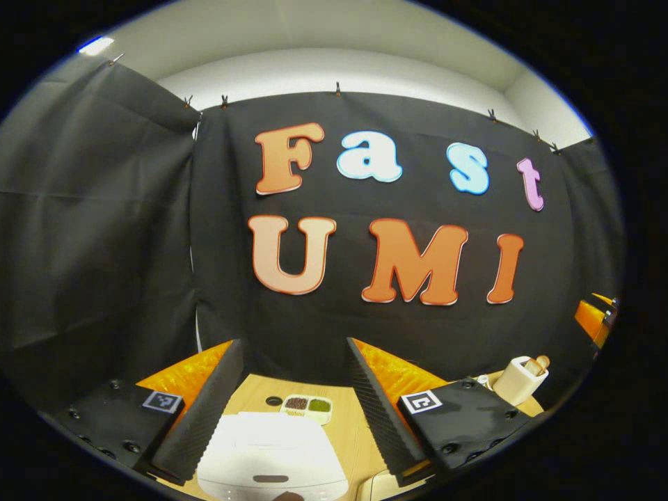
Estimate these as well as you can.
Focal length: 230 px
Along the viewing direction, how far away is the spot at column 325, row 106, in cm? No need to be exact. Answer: 78 cm.
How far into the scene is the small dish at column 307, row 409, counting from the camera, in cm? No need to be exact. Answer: 53 cm.
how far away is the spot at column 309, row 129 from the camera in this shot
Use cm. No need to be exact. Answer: 79 cm.
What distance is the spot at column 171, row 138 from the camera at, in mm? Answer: 673 mm.
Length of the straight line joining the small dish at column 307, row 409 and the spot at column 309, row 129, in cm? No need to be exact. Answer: 117 cm.
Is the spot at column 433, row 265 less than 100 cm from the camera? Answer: Yes.
